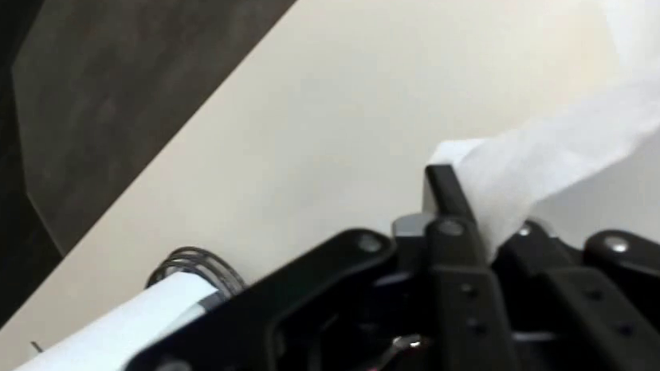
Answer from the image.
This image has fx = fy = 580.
Q1. How much more distant from the viewpoint is point (61,1) than point (442,306), in inches? Number only.
A1. 82

Q2. Work out how far point (357,205) is from point (61,1). Measure in inches. Number only.
A2. 81

Q3. What distance separates point (357,205) from the camera, in inches? Number only.
A3. 20

Q4. depth from camera for point (199,130)
Measure in inches. Number only.
A4. 24

Q5. From where this photo was taken, how far away is point (251,263), in inches? Number only.
A5. 25

Q6. From where the camera stands, is point (332,101) or point (14,11) closer?
A6. point (332,101)

